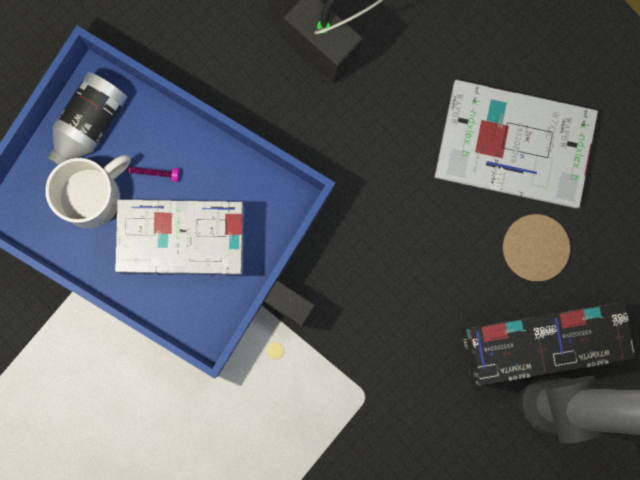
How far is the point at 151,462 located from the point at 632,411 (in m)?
0.65

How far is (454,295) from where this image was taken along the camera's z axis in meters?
1.48

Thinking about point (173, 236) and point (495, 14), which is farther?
point (495, 14)

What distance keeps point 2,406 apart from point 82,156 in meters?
0.35

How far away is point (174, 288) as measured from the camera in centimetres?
146.8

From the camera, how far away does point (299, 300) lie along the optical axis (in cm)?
140.4

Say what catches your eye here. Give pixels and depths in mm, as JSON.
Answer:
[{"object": "bottle", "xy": [85, 118], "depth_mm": 1422}]

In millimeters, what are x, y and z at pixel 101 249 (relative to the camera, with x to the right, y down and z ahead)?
(-298, 13, 1469)

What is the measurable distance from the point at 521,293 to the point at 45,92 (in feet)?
2.29

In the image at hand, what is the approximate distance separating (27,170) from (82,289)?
0.20m

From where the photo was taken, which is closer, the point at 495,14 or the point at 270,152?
the point at 270,152

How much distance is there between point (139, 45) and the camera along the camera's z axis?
1.50 metres

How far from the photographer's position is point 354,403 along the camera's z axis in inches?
57.70

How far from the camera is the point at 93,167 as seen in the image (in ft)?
4.73

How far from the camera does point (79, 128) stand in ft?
4.66

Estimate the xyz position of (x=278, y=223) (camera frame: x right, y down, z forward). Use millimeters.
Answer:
(-57, -23, 1480)

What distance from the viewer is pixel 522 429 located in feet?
4.83
